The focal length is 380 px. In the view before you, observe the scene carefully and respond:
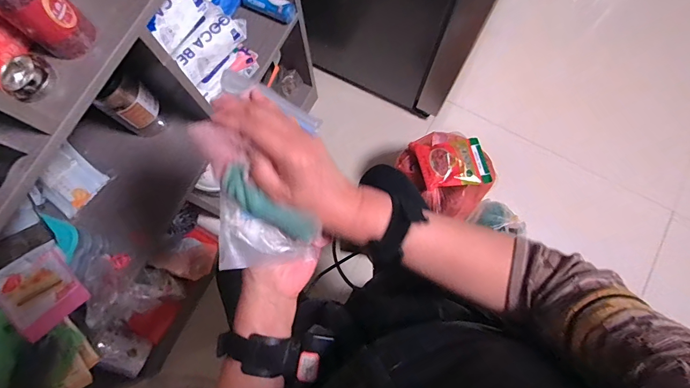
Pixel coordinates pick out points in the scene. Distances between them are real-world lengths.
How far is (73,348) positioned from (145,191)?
313 millimetres

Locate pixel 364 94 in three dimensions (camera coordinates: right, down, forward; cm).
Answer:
(6.8, -32.9, 124.5)

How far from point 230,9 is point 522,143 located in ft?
3.32

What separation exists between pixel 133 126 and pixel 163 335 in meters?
0.59

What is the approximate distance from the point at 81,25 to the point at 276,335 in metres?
0.41

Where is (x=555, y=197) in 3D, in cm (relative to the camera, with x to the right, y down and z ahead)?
(76.0, 1.3, 133.6)

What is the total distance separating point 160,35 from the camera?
63.7 centimetres

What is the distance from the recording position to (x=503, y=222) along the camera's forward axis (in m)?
1.01

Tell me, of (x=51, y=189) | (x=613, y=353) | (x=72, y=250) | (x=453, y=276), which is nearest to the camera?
(x=613, y=353)

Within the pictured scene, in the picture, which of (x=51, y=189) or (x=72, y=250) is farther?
(x=51, y=189)

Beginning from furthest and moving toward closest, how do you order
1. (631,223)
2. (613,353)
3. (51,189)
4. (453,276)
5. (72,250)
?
(631,223) → (51,189) → (72,250) → (453,276) → (613,353)

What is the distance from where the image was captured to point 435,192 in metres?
0.92

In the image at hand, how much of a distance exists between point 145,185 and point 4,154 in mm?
403

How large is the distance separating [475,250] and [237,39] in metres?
0.60

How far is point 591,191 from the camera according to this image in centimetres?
124.1

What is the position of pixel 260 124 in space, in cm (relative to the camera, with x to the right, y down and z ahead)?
(-6.6, -5.4, 29.6)

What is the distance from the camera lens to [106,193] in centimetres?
75.3

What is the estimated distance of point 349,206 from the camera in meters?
0.33

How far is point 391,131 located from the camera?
1285mm

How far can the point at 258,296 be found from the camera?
0.36 m

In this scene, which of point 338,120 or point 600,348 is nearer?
point 600,348

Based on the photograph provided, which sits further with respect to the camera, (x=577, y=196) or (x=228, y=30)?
(x=577, y=196)

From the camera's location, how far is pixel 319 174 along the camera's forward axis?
0.991 ft
